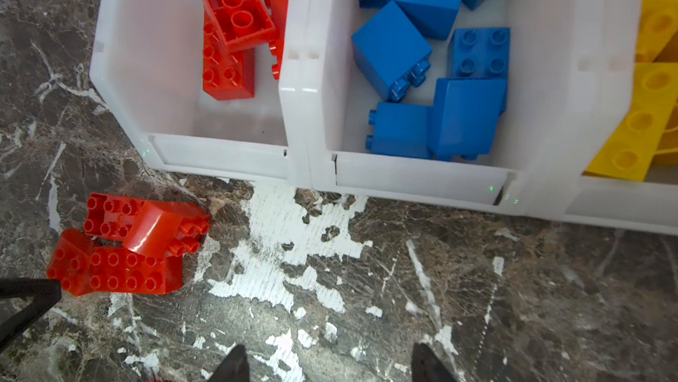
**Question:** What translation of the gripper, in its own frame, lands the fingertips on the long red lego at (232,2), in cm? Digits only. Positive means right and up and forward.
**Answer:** -6.1, +10.9, +15.1

